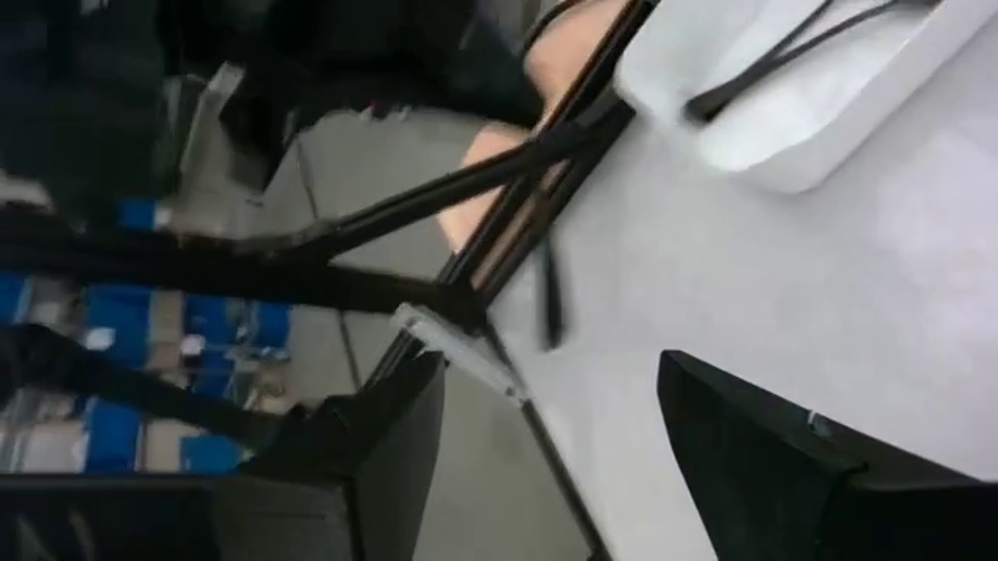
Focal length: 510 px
Along the gripper's own axes, the white bin @ 788,81 is offset from the fingertips by 7.1 inches right, 2.5 inches up and 10.4 inches forward.
